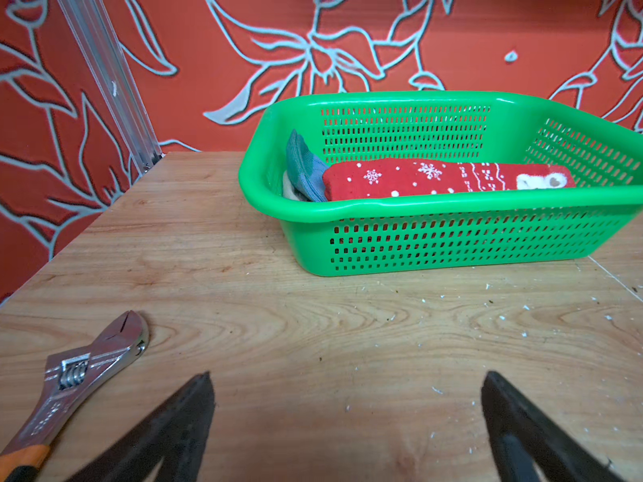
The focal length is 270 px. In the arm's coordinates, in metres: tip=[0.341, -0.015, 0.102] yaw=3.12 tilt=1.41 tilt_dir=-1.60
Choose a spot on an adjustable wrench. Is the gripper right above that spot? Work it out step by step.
Adjustable wrench: at (78, 375)
Going straight down, the gripper lands at: (344, 471)
Gap right in the image ≈ -0.170 m
Gap up in the image ≈ 0.043 m
Image right, in the arm's axes = (cos(yaw), sin(yaw)) = (cos(3.12), sin(3.12)) = (-1.000, 0.022)
Image up, in the arm's axes = (-sin(yaw), cos(yaw)) = (-0.022, -1.000)
Move = gap right × image right + gap up × image up = -0.170 × (-1.000, 0.022) + 0.043 × (-0.022, -1.000) = (0.169, -0.047) m
New position = tip + move = (0.341, -0.015) + (0.169, -0.047) = (0.510, -0.062) m
Length of the move = √(0.169² + (-0.047)²) = 0.175 m
Lined up (within 0.02 m)? 0.175 ≥ 0.02, so no
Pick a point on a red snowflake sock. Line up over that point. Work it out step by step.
Red snowflake sock: at (433, 178)
Going straight down, the gripper lands at: (344, 471)
Gap right in the image ≈ 0.081 m
Gap up in the image ≈ 0.174 m
Image right, in the arm's axes = (cos(yaw), sin(yaw)) = (cos(3.12), sin(3.12)) = (-1.000, 0.022)
Image up, in the arm's axes = (-sin(yaw), cos(yaw)) = (-0.022, -1.000)
Move = gap right × image right + gap up × image up = 0.081 × (-1.000, 0.022) + 0.174 × (-0.022, -1.000) = (-0.085, -0.172) m
New position = tip + move = (0.341, -0.015) + (-0.085, -0.172) = (0.256, -0.187) m
Length of the move = √((-0.085)² + (-0.172)²) = 0.192 m
Already lined up (within 0.02 m)? 0.192 ≥ 0.02, so no
